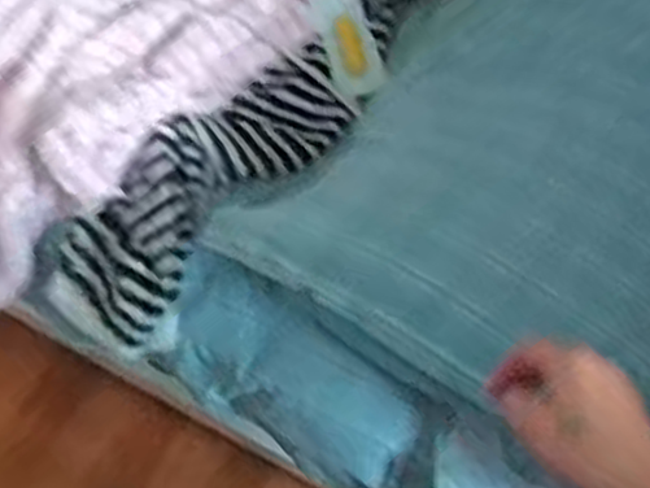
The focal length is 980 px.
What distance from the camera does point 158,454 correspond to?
1372 mm

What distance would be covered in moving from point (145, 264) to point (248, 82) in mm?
222

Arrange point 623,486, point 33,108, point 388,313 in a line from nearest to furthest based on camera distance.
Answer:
point 623,486 < point 388,313 < point 33,108

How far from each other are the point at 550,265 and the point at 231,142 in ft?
1.129

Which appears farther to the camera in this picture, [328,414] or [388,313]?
[328,414]

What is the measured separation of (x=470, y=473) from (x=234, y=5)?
0.518 meters

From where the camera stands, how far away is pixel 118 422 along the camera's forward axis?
4.525 feet

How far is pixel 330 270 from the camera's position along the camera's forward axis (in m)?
0.849

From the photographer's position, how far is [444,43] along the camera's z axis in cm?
97.2

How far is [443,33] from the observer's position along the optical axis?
0.980 m

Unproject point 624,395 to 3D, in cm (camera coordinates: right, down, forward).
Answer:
(17.2, 8.6, 56.2)

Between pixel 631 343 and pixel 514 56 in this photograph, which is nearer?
pixel 631 343

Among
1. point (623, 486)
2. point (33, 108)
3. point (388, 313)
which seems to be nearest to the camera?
point (623, 486)

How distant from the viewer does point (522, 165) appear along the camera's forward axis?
87.6 cm

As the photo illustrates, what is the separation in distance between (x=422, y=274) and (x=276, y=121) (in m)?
0.265

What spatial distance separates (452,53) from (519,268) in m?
0.250

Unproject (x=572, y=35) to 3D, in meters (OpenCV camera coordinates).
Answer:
(0.242, -0.203, 0.943)

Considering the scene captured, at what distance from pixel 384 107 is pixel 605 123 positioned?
0.213 metres

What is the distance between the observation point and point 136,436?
137.7 centimetres

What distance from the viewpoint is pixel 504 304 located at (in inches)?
32.15

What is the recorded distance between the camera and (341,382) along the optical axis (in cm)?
91.9

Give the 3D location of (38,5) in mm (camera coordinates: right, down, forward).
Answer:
(-278, -232, 952)
